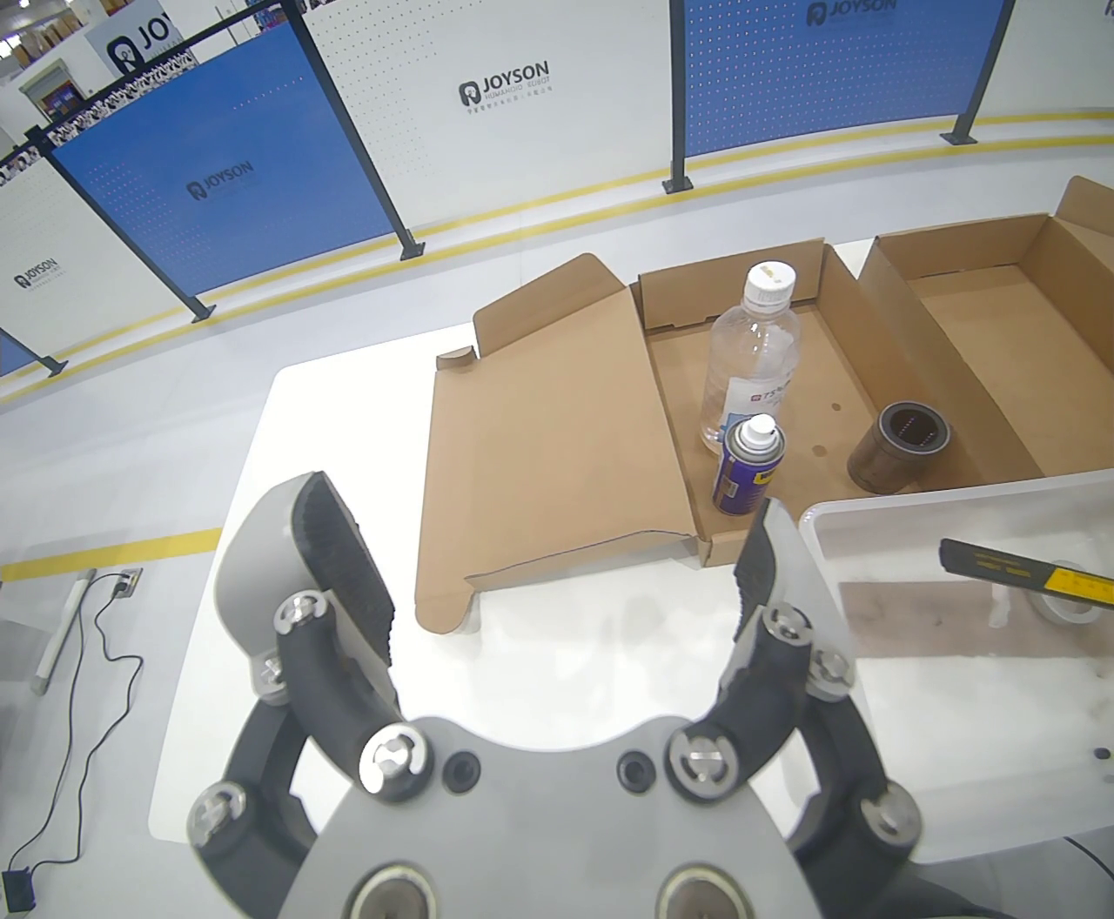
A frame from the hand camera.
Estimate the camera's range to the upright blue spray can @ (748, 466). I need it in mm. approx. 310 millimeters
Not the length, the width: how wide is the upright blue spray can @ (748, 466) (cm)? approx. 4.0 centimeters
